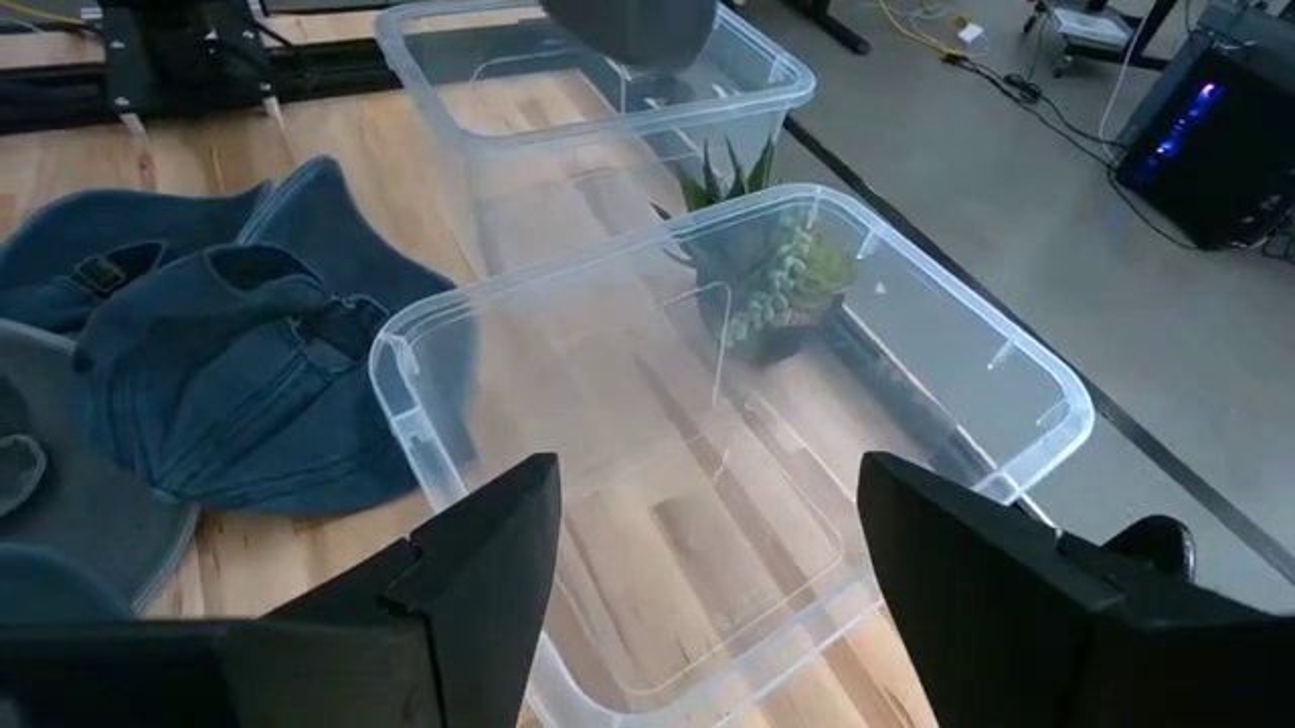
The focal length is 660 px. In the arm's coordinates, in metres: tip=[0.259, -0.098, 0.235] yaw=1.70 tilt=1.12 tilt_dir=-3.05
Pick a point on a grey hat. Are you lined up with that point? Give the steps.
Grey hat: pixel (88, 514)
Going straight down, the gripper lands: below the image
Error right in the image ≈ -0.278 m
Error up in the image ≈ 0.104 m
Image right, in the arm's axes = (cos(yaw), sin(yaw)) = (cos(1.70), sin(1.70)) = (-0.129, 0.992)
Image up, in the arm's axes = (-sin(yaw), cos(yaw)) = (-0.992, -0.129)
Move = error right × image right + error up × image up = -0.278 × (-0.129, 0.992) + 0.104 × (-0.992, -0.129) = (-0.067, -0.289) m
New position = tip + move = (0.259, -0.098) + (-0.067, -0.289) = (0.192, -0.387) m
Distance to move = √((-0.067)² + (-0.289)²) = 0.297 m
Lined up (within 0.02 m)? 0.297 ≥ 0.02, so no
